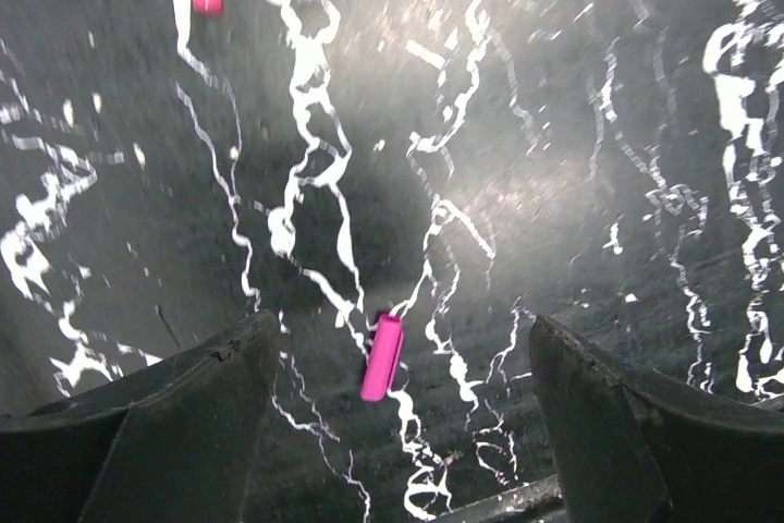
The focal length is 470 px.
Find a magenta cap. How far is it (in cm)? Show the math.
Pixel: (388, 338)
Opposite edges: (373, 401), (394, 318)
Size in the image = √((394 − 373)² + (401 − 318)²) = 86 px
True size ≈ 4.3 cm
Depth = focal length × true size / size in the image = 470 × 4.3 / 86 = 23.5 cm
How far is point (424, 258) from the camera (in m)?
0.221
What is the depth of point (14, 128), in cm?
18.0
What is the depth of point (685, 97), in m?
0.217
